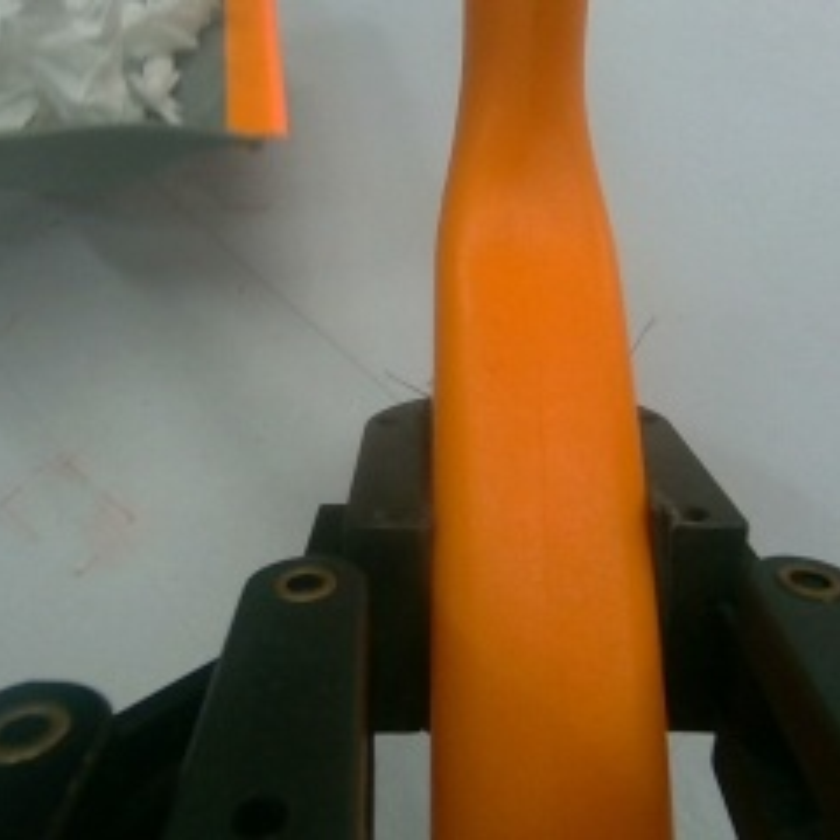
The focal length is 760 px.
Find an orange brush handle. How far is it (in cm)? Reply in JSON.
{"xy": [551, 715], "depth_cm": 7.2}
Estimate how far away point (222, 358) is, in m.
0.266
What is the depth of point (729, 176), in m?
0.288
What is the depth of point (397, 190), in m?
0.306
